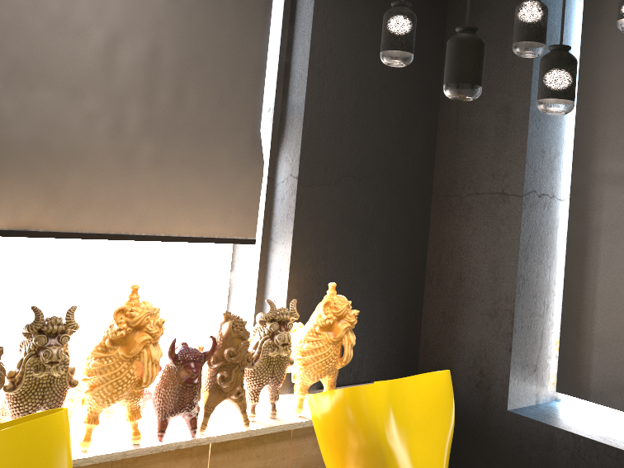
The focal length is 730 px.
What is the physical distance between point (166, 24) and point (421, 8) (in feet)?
5.57

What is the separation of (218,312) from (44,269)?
1068 millimetres

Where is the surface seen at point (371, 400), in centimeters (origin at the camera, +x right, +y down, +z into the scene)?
(23, 65, 294)

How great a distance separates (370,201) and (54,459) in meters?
2.52

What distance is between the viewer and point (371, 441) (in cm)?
294

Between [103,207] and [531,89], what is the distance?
244cm

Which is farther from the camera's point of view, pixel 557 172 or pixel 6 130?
pixel 557 172

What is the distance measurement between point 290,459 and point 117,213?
1.44 meters

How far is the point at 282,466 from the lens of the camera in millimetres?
3598

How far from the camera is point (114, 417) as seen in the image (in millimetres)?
3481

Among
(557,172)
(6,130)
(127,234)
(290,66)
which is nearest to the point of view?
(6,130)

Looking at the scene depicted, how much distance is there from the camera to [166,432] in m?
3.27

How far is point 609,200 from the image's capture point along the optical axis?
13.8ft

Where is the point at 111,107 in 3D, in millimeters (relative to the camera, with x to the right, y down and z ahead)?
(-967, -609, 3494)

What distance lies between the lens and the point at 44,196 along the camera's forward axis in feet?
11.0

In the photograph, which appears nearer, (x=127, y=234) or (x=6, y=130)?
(x=6, y=130)

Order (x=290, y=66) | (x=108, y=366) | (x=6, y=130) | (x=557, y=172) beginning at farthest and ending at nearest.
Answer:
(x=557, y=172)
(x=290, y=66)
(x=6, y=130)
(x=108, y=366)

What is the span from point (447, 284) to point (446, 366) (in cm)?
50

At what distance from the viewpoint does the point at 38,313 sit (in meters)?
2.75

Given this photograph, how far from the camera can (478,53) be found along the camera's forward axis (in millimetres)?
2242

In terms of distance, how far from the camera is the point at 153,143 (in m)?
3.64

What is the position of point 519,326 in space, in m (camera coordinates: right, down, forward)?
(1.19, 0.52, 4.24)

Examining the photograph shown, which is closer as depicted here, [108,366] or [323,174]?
[108,366]
